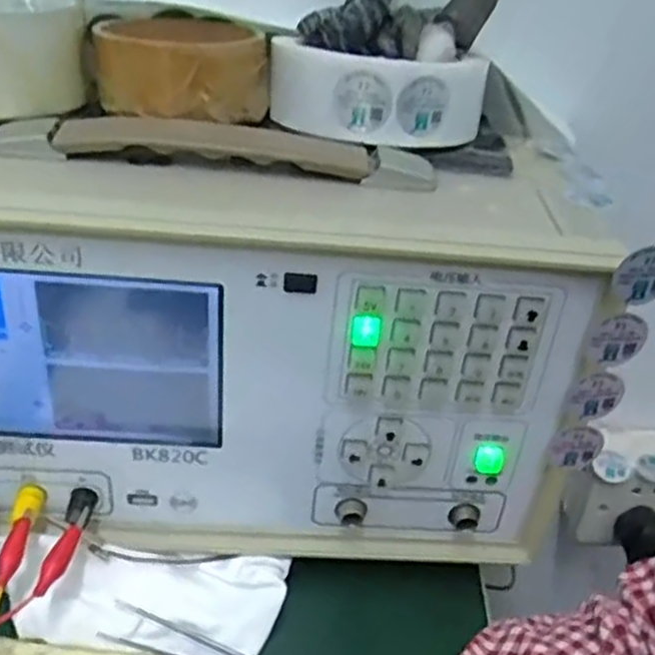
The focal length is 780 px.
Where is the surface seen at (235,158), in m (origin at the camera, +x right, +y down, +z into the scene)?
(-0.040, -0.074, 0.350)

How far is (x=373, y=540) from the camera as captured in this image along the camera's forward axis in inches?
15.92

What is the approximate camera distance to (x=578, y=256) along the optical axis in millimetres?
313

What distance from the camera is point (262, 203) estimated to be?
0.330 m

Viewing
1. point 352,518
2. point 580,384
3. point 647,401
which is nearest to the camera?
point 580,384

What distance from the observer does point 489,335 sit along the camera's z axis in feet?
1.098

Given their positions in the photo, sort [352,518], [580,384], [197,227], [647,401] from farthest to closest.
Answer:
[647,401], [352,518], [580,384], [197,227]

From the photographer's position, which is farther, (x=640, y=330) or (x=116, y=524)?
(x=116, y=524)

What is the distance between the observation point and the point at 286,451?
0.465 m

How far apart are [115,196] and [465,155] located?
0.167 metres

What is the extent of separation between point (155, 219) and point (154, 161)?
53 mm

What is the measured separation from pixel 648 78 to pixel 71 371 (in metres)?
0.291

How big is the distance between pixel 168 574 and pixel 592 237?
25.4 cm

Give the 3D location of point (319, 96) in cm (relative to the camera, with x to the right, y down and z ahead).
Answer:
(-0.3, -10.7, 36.8)

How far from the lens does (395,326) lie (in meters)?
0.334

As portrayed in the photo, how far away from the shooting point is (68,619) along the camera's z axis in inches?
14.44

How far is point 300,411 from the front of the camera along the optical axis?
460 millimetres

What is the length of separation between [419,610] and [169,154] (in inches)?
10.29

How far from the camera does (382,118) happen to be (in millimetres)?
365

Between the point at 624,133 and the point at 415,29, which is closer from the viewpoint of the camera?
the point at 415,29

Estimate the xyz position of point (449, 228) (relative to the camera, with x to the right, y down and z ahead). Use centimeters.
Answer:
(5.0, -4.0, 31.9)

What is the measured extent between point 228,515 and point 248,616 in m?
0.093

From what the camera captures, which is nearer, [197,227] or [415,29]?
[197,227]
